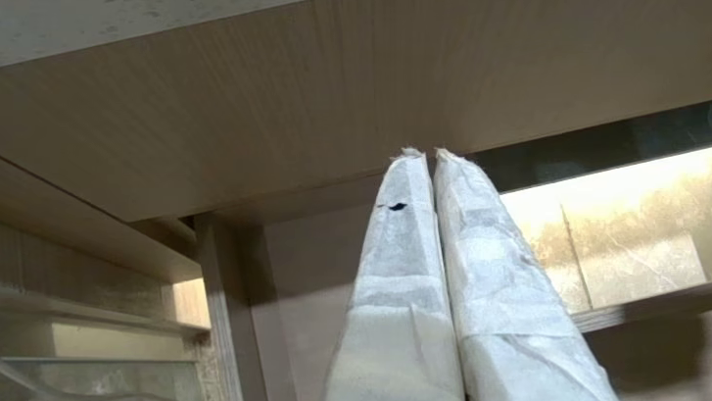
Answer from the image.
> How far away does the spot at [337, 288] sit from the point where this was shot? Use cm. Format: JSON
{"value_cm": 71.5}
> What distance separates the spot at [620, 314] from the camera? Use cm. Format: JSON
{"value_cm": 58.7}
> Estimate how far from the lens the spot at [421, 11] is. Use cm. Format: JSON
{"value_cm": 27.5}
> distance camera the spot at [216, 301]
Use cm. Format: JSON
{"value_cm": 60.0}
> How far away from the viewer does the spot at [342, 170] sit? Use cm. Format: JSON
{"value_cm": 49.3}
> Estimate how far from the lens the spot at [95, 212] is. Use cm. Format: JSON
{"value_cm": 45.2}
